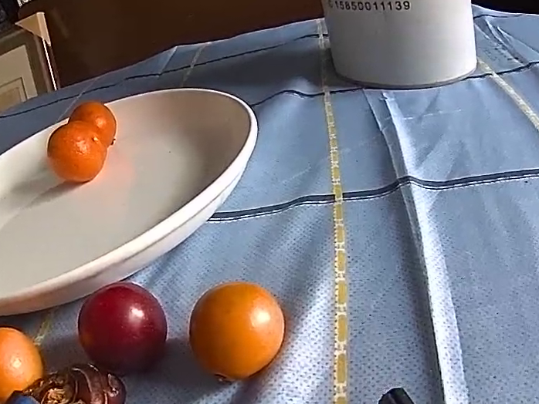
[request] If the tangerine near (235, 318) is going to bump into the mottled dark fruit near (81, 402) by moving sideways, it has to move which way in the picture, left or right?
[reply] left
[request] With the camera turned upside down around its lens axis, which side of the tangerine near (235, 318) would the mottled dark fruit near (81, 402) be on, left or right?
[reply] right
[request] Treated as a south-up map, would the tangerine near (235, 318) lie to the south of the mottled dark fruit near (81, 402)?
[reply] yes
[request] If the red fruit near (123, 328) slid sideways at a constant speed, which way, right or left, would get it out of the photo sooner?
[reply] left
